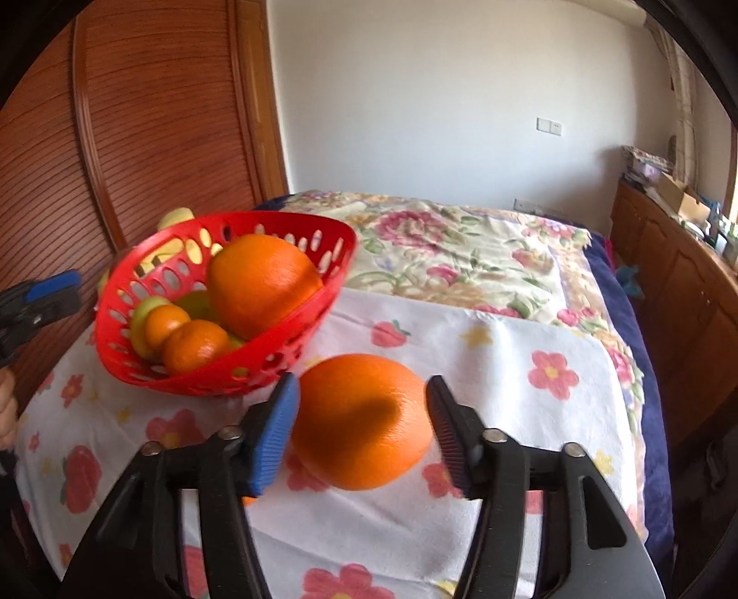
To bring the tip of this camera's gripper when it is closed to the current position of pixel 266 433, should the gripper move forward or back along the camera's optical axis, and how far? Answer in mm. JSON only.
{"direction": "back", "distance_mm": 52}

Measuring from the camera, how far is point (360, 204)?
120.0 centimetres

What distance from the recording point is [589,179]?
4.236 ft

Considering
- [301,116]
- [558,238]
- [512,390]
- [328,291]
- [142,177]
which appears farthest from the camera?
[301,116]

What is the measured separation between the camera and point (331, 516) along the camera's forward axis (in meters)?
0.141

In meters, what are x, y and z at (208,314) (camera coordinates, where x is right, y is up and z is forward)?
(-0.140, -0.008, 0.233)

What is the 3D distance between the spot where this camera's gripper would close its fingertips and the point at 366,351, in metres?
0.117

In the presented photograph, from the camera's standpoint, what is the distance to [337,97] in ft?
5.314

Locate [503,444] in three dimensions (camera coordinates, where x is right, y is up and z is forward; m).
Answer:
(0.041, -0.040, 0.067)

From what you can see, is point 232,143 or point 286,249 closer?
point 286,249

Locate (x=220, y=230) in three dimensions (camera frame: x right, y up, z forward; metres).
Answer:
(-0.162, 0.086, 0.291)

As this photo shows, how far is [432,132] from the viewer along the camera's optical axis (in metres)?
1.584

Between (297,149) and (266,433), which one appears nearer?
(266,433)

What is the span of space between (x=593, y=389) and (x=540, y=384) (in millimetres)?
60

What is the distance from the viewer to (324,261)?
259 millimetres

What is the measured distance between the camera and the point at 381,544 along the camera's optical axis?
12.4cm

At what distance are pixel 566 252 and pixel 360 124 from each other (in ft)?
5.199

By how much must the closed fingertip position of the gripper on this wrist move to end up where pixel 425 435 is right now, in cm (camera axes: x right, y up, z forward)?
(3.2, -3.1, 0.5)

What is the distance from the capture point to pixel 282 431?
0.091m

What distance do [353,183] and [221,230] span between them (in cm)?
195.6

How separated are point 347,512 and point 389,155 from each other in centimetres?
204.7

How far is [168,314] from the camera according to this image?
160 millimetres

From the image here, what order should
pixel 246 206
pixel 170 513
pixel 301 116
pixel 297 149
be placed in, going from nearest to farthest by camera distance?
pixel 170 513 < pixel 246 206 < pixel 301 116 < pixel 297 149

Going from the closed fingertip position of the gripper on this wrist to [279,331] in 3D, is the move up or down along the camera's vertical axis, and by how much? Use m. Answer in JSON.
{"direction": "up", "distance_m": 0.024}

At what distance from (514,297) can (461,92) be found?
4.830ft

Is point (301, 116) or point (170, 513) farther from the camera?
point (301, 116)

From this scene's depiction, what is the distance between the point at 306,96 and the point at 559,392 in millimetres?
2278
